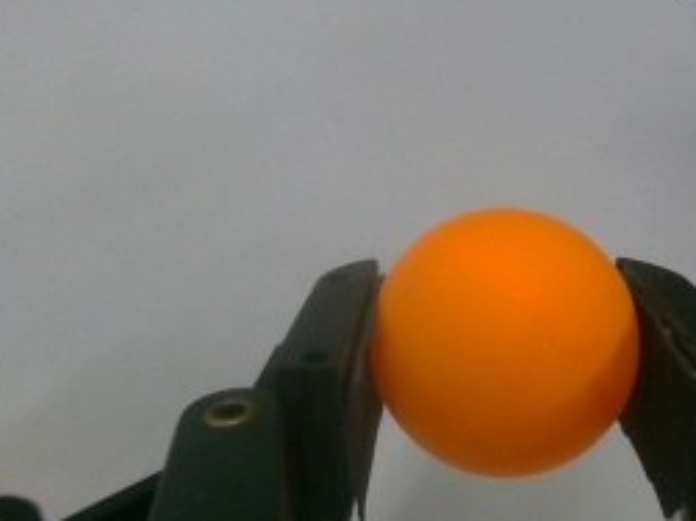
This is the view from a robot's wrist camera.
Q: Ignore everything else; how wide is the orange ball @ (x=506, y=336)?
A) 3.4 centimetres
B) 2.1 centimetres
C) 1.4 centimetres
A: A) 3.4 centimetres
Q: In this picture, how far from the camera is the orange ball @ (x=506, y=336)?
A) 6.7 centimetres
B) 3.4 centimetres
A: A) 6.7 centimetres
